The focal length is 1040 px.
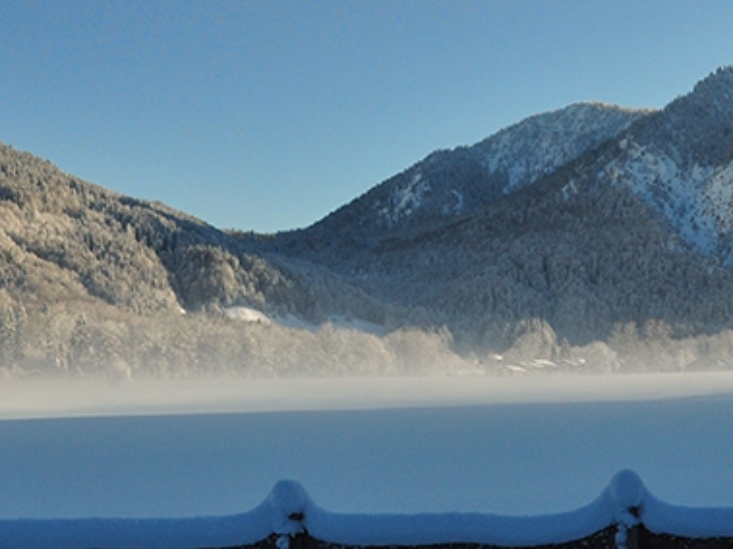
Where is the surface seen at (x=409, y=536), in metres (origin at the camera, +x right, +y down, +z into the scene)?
(0.28, 1.73, 6.89)

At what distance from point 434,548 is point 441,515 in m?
0.33

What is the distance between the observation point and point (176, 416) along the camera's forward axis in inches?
2271

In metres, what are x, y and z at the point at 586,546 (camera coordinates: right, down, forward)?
(1.47, 1.82, 6.99)

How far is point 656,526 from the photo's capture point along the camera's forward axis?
6981mm

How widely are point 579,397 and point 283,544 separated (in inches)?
2825

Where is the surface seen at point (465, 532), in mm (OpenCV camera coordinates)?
(651, 1711, 6908)

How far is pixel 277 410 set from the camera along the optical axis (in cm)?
6362

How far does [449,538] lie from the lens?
6.88m

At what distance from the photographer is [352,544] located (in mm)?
6925

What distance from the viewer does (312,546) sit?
6.93m

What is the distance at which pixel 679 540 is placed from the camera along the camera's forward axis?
6950mm

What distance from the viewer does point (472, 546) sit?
692 centimetres

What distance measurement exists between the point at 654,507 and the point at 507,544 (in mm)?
1013

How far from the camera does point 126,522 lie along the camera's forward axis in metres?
6.87
